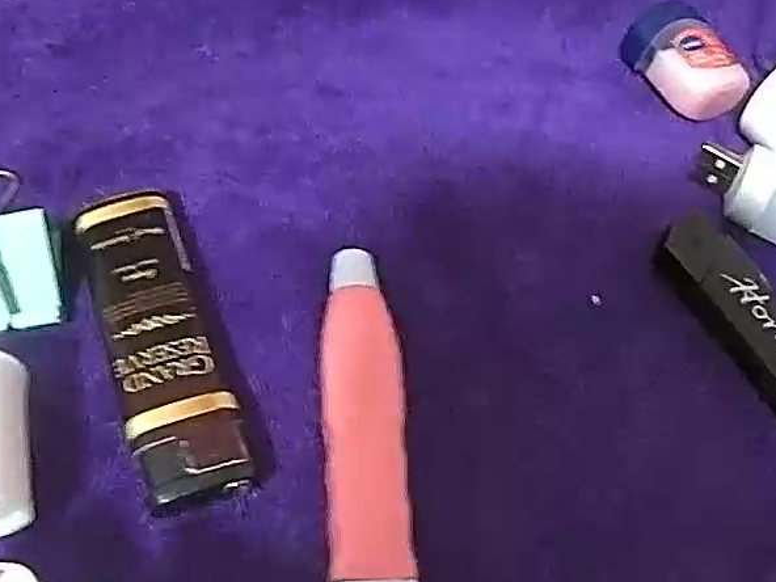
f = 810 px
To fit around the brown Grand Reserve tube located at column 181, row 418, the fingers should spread one inch.
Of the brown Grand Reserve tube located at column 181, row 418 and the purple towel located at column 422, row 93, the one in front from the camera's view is the brown Grand Reserve tube.
